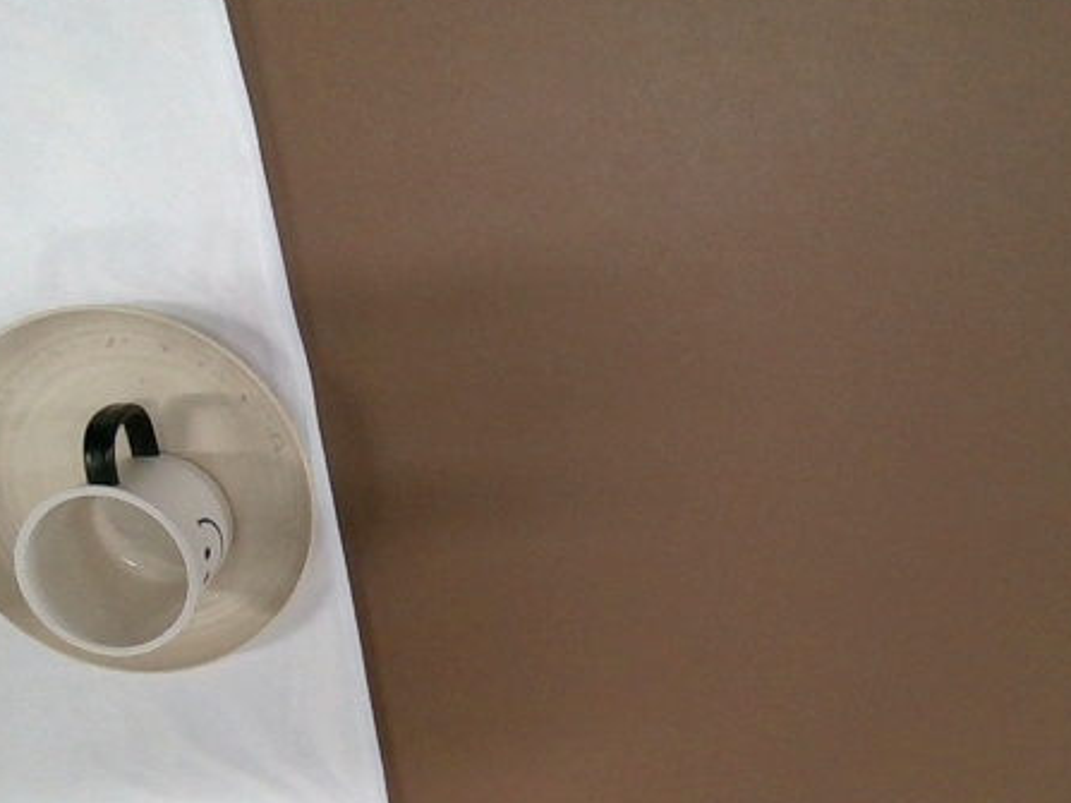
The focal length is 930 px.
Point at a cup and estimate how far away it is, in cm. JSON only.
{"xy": [120, 554], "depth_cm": 57.4}
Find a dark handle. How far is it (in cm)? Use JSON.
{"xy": [113, 418], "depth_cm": 49.4}
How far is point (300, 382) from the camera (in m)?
0.544
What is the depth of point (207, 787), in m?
0.635
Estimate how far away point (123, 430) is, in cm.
52.5
